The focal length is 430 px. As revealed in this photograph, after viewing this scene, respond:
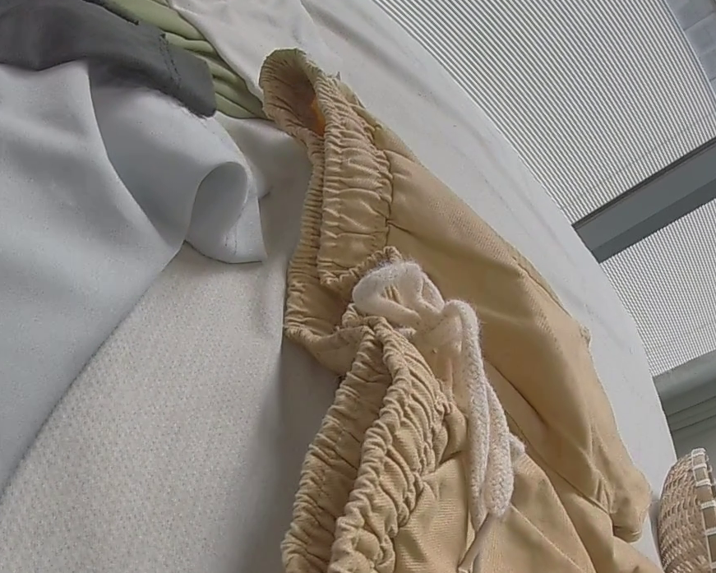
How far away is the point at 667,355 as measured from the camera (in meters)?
1.519

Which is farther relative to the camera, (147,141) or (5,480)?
(147,141)

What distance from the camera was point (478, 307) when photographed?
0.183m

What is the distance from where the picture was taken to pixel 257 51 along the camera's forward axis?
23.7 centimetres

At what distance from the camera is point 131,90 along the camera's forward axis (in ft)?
0.395

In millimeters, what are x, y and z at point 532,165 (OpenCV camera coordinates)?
(520, -379, 1282)

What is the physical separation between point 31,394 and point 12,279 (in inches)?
1.10

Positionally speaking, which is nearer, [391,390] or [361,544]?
[361,544]

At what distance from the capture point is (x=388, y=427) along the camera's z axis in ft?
0.314

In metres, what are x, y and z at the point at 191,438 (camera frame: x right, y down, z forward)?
(-0.045, 0.039, 0.104)

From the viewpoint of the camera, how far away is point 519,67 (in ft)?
3.670

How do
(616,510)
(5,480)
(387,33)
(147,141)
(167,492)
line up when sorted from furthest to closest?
(387,33) → (616,510) → (147,141) → (167,492) → (5,480)

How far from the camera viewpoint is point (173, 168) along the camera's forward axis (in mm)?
117

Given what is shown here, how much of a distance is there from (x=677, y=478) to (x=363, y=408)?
1.795 feet

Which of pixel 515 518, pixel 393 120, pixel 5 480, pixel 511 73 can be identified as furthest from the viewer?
pixel 511 73

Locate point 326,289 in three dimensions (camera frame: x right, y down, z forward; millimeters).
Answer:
(-11, 1, 157)

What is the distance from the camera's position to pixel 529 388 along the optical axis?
7.68 inches

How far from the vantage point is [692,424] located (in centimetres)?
150.5

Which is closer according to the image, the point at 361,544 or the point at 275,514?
the point at 361,544

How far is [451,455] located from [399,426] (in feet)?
0.100

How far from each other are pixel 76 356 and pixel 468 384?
0.110m

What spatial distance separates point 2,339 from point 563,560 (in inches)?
9.31

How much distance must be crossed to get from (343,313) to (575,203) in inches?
55.98
